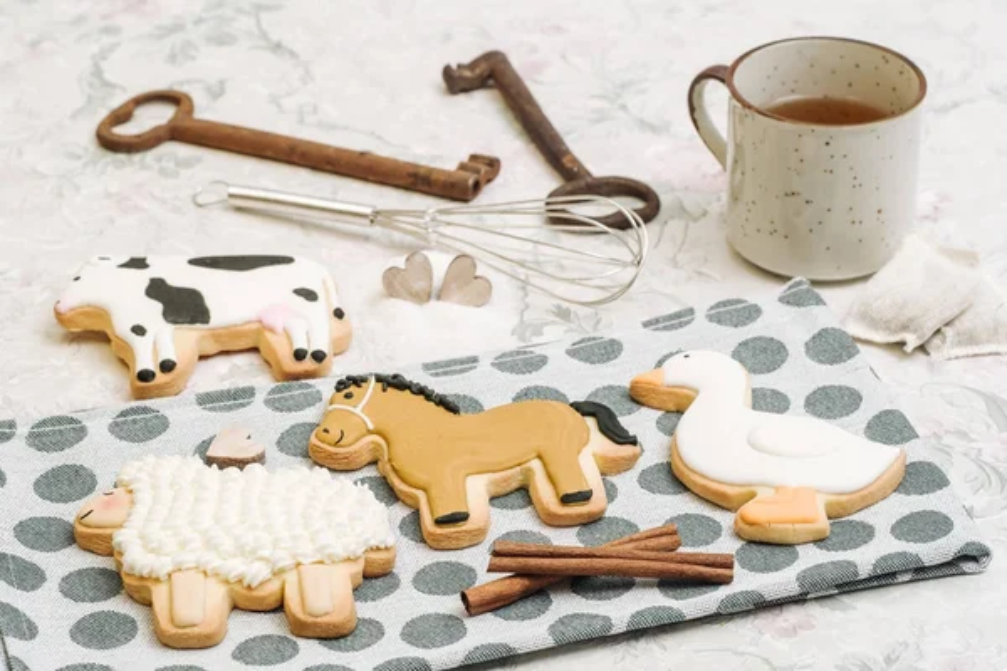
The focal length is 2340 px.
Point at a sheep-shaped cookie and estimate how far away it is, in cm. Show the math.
Position in the image: (239, 544)
Edge pixels: (74, 530), (393, 557)
Apparent size = sqrt((393 - 74)^2 + (557 - 530)^2) = 320 px
Actual size ≈ 9.6 cm
Distance from the camera = focal length * actual size / apparent size = 2340 * 9.6 / 320 = 70.2 cm
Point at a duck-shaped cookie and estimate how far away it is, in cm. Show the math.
Position in the image: (764, 452)
Edge pixels: (633, 381), (865, 505)
Apparent size = sqrt((865 - 633)^2 + (505 - 381)^2) = 263 px
Actual size ≈ 8.2 cm
Distance from the camera = focal length * actual size / apparent size = 2340 * 8.2 / 263 = 73.0 cm
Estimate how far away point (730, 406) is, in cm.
75.5
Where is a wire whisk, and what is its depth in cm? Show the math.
Position in the image: (492, 235)
Edge pixels: (197, 192), (643, 259)
Apparent size = sqrt((643 - 197)^2 + (259 - 192)^2) = 451 px
Actual size ≈ 17.1 cm
Distance from the camera = focal length * actual size / apparent size = 2340 * 17.1 / 451 = 88.7 cm
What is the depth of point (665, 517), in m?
0.729
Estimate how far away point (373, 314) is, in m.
0.843
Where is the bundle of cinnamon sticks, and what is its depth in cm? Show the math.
Position in the image: (593, 562)
Edge pixels: (462, 592), (730, 556)
Apparent size = sqrt((730 - 462)^2 + (592 - 556)^2) = 270 px
Actual size ≈ 8.1 cm
Distance from the camera = focal length * actual size / apparent size = 2340 * 8.1 / 270 = 70.2 cm
